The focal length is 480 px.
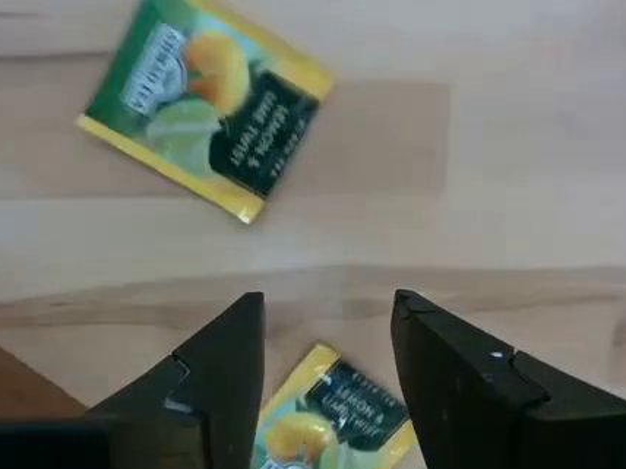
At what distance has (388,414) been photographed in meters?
0.211

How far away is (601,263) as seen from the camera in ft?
0.669

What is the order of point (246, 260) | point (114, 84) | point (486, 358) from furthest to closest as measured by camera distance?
point (246, 260) > point (114, 84) > point (486, 358)

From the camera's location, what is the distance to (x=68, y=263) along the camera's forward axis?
0.630 feet

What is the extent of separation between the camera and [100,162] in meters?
0.184

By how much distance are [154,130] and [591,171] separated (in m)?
0.173

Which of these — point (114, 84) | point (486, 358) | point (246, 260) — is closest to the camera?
point (486, 358)

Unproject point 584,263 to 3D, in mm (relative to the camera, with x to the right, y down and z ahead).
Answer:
(114, 12, 203)

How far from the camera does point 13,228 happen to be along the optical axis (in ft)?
0.616

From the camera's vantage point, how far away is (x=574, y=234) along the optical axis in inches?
7.89

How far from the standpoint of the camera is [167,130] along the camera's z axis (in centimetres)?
17.8

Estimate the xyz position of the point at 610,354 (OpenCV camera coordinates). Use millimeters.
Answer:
(131, 53, 213)

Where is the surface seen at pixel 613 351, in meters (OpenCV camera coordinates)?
(0.132, 0.051, 0.213)

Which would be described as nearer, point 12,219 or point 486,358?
point 486,358

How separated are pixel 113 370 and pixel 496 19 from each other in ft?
0.690

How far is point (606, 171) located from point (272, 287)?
143 mm

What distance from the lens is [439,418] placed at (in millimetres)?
83

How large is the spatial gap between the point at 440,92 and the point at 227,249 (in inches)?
4.09

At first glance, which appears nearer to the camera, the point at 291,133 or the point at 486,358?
the point at 486,358

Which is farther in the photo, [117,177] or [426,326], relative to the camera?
[117,177]

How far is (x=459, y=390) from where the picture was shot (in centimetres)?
7.6

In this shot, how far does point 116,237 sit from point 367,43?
12.5cm

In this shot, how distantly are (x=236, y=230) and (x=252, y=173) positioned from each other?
2.5 cm
